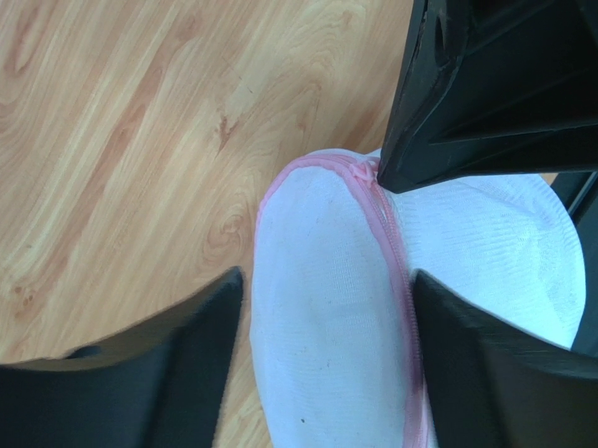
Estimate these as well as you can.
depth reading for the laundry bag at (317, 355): 159mm
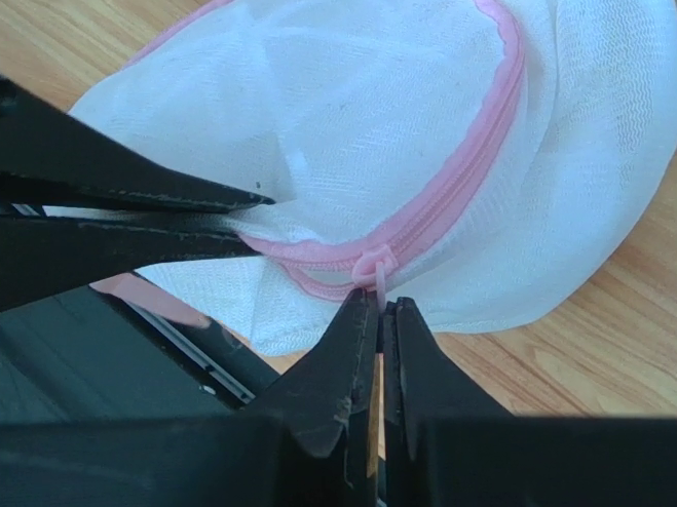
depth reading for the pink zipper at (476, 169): 158mm
